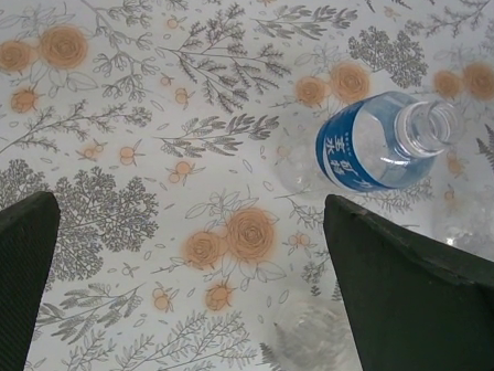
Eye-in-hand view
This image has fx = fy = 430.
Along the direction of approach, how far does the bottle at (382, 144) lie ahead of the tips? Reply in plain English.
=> The bottle at (382, 144) lies ahead of the gripper tips, along the gripper axis, by 3.4 inches.
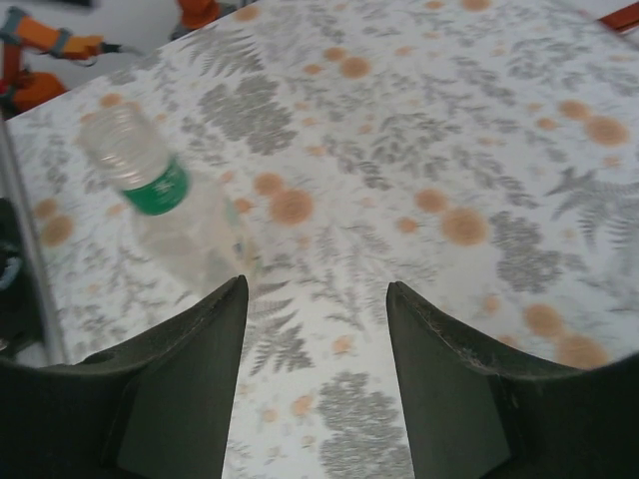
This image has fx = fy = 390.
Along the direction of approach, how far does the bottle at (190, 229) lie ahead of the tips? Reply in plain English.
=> The bottle at (190, 229) lies ahead of the gripper tips, along the gripper axis, by 3.5 inches.
